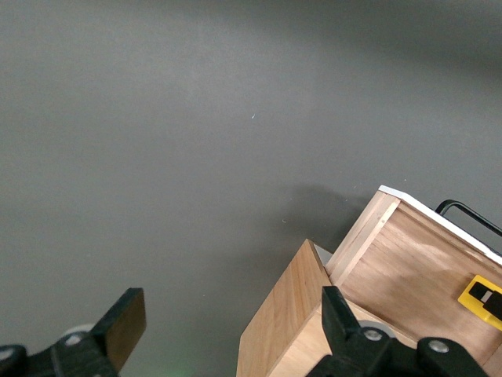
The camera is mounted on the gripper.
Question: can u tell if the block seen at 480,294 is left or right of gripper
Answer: right

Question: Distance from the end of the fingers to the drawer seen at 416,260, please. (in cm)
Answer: 39.0 centimetres

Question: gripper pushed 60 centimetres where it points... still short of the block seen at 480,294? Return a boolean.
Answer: false

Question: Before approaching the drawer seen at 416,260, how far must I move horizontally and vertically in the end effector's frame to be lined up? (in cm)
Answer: right: 25.6 centimetres / down: 6.7 centimetres

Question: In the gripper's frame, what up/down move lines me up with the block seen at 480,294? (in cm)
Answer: down: 11.1 centimetres

